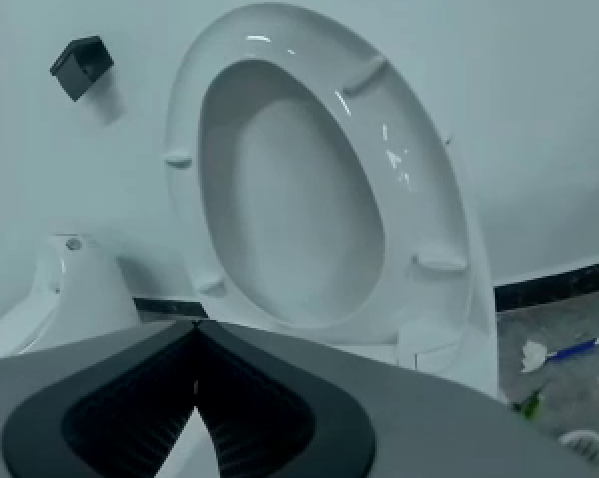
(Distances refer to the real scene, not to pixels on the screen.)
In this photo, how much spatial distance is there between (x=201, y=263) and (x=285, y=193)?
6.05 inches

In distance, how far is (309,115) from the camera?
332 mm

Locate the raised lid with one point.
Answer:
[305,177]

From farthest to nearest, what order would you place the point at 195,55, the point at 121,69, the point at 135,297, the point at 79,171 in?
1. the point at 135,297
2. the point at 79,171
3. the point at 121,69
4. the point at 195,55

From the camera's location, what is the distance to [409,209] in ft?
0.94

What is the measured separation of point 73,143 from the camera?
34.04 inches

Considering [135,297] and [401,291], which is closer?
[401,291]

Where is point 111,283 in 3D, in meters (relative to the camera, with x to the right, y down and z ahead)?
(-0.626, 0.176, 0.908)

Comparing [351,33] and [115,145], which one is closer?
[351,33]

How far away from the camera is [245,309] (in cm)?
42.0

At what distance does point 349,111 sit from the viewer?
0.891ft

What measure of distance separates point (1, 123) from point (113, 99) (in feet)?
2.90

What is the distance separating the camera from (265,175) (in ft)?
1.26

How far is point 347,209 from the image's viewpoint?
363mm

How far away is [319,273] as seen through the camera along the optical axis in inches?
16.23

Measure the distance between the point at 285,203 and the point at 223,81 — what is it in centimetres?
17.0

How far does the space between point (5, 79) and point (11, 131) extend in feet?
0.90

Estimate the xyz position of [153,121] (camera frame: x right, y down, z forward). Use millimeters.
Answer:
(-401, -329, 733)
